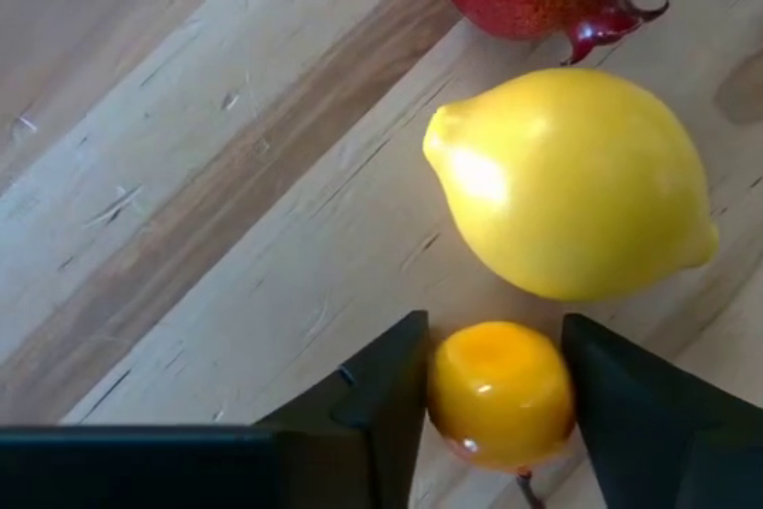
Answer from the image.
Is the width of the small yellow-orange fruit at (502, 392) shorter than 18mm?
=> No
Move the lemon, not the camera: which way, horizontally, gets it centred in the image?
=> Left
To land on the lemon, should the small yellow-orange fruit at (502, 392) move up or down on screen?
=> Up
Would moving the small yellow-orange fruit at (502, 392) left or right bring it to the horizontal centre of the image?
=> Left
